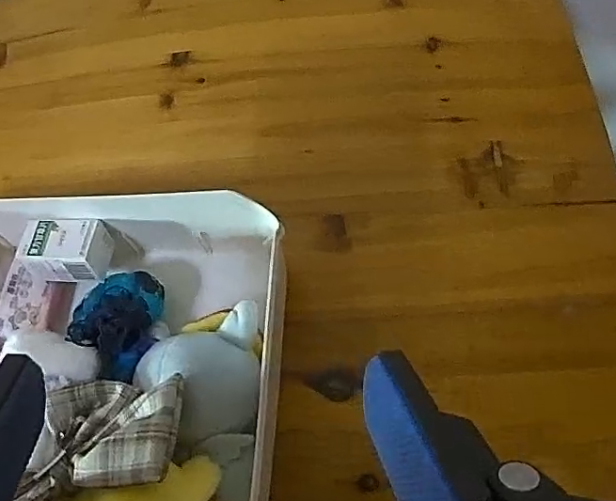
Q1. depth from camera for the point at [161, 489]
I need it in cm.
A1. about 32.1 cm

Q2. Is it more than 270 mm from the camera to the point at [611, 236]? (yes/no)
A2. yes

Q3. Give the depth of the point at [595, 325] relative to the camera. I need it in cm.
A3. about 39.7 cm

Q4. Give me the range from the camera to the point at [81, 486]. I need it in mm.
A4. about 328 mm

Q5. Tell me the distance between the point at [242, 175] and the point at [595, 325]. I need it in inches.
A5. about 11.8 in

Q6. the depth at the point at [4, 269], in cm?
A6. about 43.5 cm

